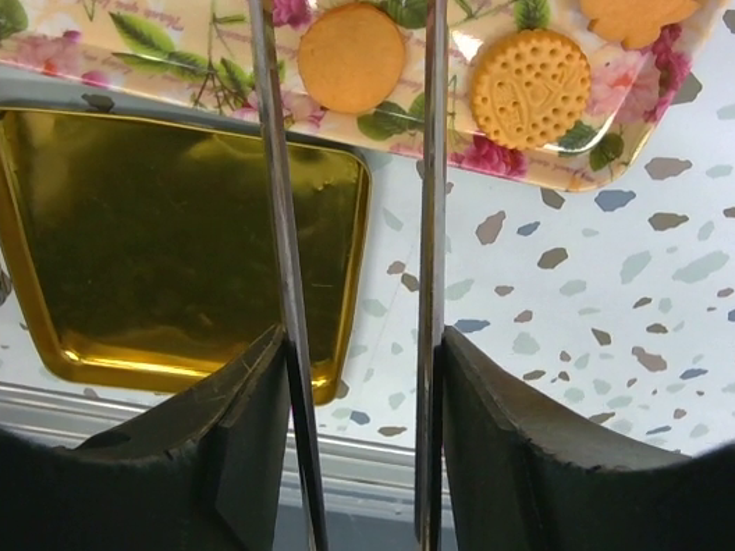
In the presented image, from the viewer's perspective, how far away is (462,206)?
266 millimetres

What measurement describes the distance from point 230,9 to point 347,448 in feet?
0.958

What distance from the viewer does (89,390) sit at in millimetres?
356

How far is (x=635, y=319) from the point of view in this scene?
0.311 m

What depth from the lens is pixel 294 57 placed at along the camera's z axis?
22.0 centimetres

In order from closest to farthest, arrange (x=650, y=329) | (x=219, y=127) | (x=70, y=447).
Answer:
1. (x=219, y=127)
2. (x=650, y=329)
3. (x=70, y=447)

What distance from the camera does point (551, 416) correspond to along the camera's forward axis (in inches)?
3.38

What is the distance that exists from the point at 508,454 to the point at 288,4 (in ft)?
0.621

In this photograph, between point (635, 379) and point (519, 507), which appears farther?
point (635, 379)

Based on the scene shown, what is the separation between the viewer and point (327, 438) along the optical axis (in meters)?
0.384

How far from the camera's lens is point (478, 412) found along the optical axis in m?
0.097

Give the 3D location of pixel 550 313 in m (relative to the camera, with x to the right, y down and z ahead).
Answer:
(0.103, 0.022, 0.309)

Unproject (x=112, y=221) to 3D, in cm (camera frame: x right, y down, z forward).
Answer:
(-12.8, -2.7, 27.3)

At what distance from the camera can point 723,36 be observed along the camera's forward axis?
8.50 inches

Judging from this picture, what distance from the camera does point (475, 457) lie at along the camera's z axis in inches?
3.93

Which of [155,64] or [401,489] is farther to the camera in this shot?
[401,489]

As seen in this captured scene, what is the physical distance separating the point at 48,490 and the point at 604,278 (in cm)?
29.4

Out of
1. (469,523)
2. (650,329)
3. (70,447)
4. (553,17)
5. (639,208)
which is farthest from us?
(70,447)

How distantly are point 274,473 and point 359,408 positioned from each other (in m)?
0.247

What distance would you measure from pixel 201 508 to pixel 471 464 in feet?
0.174

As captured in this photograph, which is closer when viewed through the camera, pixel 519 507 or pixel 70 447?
pixel 519 507

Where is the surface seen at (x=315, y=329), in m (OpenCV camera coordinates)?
(-0.030, 0.031, 0.317)
